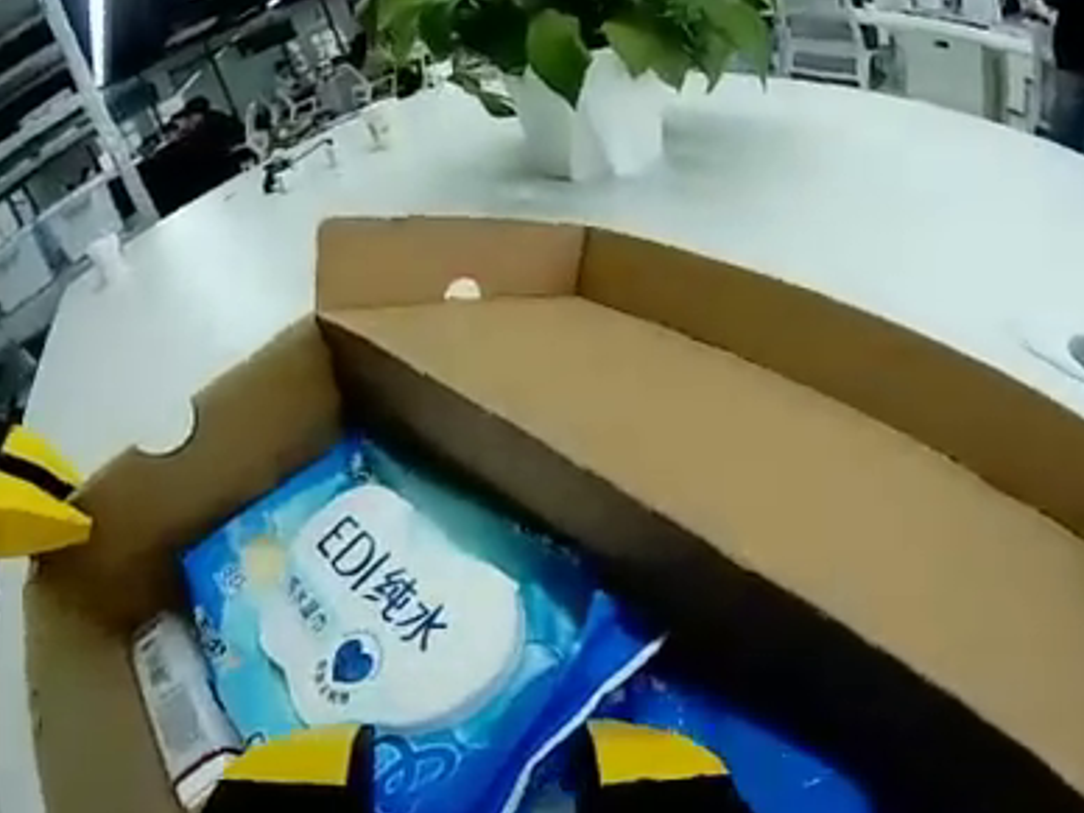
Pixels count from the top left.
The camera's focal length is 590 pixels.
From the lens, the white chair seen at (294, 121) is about five hundred thirteen centimetres away.
